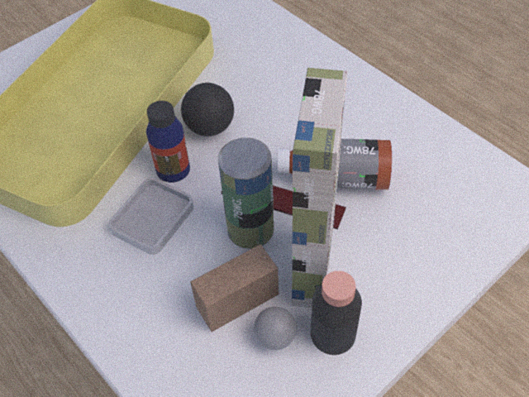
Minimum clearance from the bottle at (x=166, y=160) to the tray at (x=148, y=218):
0.9 centimetres
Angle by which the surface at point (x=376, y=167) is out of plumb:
44°
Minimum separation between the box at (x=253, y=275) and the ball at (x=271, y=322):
1.8 centimetres
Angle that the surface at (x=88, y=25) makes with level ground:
90°
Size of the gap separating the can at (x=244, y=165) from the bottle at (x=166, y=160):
8.7 centimetres
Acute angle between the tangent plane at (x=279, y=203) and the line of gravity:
90°
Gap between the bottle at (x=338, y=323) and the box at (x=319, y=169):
0.5 centimetres
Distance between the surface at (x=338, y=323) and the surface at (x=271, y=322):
7.0 centimetres
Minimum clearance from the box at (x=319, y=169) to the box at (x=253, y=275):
1.5 centimetres
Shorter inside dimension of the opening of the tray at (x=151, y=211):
6.2 centimetres
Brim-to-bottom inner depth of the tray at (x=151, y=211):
1.0 centimetres
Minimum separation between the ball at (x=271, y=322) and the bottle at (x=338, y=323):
1.4 centimetres
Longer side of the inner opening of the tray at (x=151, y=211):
7.7 centimetres
